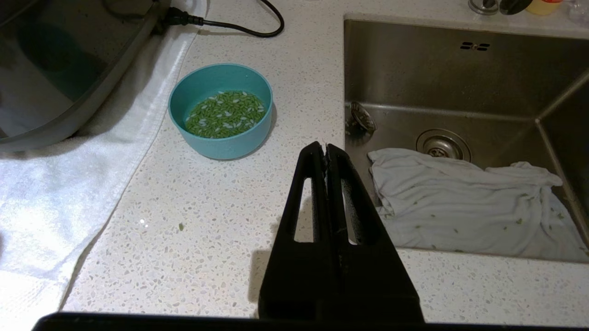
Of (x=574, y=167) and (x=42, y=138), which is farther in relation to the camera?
(x=574, y=167)

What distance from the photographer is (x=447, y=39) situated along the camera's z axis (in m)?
0.513

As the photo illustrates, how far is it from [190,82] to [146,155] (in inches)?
3.97

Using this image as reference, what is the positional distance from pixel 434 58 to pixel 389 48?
9.0 cm

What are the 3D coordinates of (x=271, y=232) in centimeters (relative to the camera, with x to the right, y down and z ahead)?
(-2.5, 7.0, 30.9)

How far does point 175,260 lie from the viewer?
292 mm

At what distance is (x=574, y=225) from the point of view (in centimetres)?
55.1

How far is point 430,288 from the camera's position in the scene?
28.5cm

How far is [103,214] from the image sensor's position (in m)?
0.309

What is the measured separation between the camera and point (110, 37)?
1.005 feet

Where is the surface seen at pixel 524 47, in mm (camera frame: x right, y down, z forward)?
(403, -209, 515)

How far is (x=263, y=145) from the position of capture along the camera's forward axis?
36.1 centimetres

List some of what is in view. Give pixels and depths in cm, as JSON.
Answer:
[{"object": "speckled white countertop", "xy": [221, 215], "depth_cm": 31.7}, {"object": "crumpled white cloth", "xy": [470, 202], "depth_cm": 55.7}, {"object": "steel sink", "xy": [460, 77], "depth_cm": 57.8}, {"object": "small round teal-blue bowl", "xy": [221, 110], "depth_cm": 36.3}]

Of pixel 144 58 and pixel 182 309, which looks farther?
pixel 144 58

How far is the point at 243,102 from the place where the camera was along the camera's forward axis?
0.367 meters

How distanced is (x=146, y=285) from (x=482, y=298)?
0.322 meters

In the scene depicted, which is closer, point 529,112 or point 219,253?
point 219,253

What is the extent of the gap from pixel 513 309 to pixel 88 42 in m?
0.480
